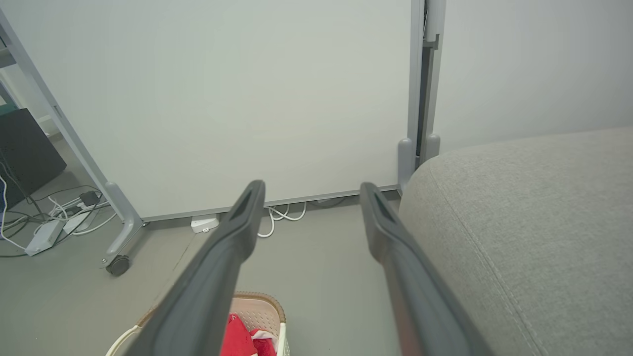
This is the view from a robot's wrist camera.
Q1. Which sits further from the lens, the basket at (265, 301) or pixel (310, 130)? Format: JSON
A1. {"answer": "pixel (310, 130)"}

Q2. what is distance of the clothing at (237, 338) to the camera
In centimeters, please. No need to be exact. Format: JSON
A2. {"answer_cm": 45}

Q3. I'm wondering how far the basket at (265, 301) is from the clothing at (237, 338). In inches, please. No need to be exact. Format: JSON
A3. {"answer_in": 4}

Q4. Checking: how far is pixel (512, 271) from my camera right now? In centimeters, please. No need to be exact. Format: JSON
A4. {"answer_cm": 22}

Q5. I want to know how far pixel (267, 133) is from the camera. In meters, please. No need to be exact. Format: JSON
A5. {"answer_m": 0.69}

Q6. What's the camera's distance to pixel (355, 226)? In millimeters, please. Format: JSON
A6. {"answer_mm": 785}

